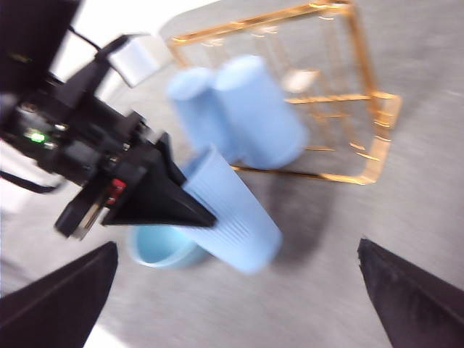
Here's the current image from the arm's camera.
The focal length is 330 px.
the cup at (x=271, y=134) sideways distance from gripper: 0.04 metres right
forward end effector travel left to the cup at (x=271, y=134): 0.24 metres
